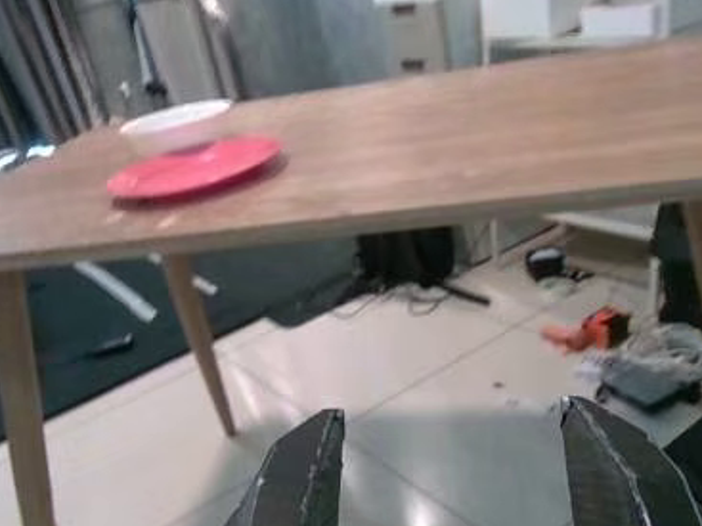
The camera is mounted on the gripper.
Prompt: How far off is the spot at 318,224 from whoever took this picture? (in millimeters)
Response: Approximately 688 mm

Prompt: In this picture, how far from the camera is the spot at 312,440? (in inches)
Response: Approximately 4.1 in

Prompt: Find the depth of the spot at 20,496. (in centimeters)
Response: Approximately 101.5 cm

